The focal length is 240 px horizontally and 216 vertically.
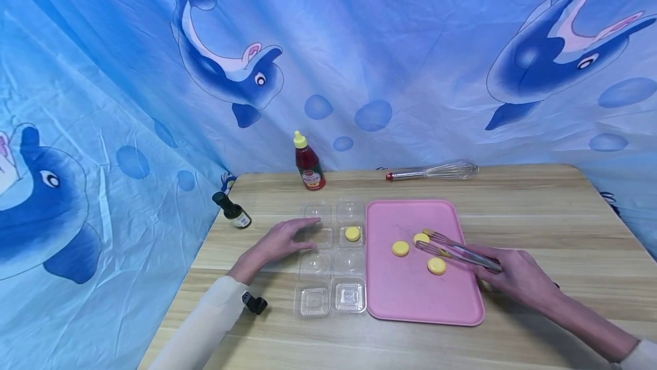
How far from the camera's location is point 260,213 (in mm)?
690

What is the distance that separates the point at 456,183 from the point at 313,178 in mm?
398

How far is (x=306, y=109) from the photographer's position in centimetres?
57.2

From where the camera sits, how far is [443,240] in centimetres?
53.3

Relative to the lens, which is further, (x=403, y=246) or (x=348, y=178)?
(x=348, y=178)

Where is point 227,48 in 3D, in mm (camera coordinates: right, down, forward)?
(-202, -287, 452)

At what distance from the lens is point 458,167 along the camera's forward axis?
68.1cm

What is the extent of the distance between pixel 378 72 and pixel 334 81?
8.9 centimetres

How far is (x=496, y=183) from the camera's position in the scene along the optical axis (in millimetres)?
640

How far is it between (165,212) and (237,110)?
0.32 m

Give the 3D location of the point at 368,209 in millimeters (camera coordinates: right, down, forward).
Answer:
(92, 73, 635)

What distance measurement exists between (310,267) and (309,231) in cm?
10.5

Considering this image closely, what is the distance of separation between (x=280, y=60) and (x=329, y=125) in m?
0.20

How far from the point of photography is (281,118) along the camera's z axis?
598 millimetres

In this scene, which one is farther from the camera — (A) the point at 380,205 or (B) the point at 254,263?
(A) the point at 380,205

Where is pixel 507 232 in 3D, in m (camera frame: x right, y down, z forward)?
(0.398, 0.122, 0.549)

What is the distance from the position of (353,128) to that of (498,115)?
1.044 ft

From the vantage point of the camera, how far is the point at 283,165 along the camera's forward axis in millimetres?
778

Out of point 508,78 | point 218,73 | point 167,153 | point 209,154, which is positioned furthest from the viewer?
point 209,154

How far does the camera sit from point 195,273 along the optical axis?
0.59 metres

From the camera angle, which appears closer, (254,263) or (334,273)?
(254,263)

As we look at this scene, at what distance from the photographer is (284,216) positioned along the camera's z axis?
0.67 m

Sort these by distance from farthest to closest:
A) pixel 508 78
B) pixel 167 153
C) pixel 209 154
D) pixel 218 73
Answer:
pixel 209 154 > pixel 167 153 > pixel 218 73 > pixel 508 78
